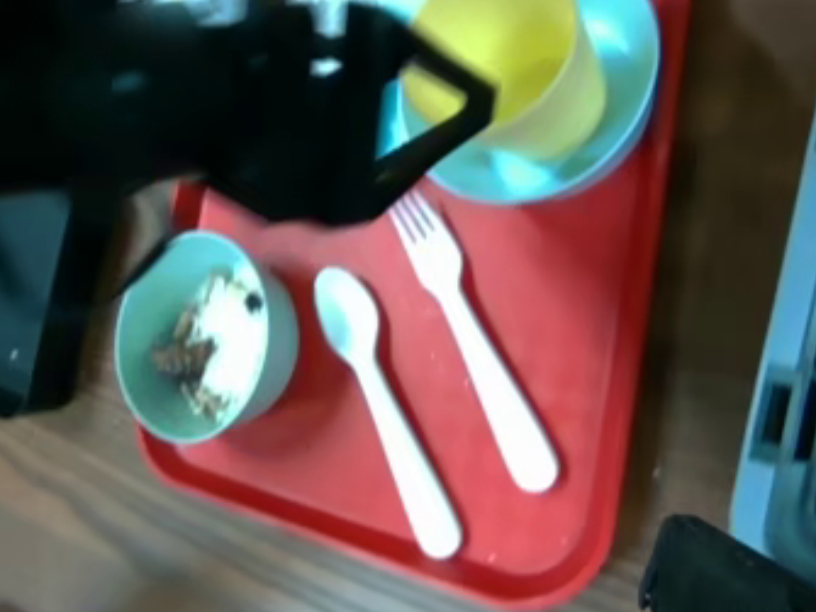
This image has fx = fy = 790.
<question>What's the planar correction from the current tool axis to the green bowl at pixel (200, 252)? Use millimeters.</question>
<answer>Left by 62 millimeters, then down by 124 millimeters.</answer>
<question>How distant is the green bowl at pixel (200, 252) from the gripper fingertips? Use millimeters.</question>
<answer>394 millimeters.</answer>
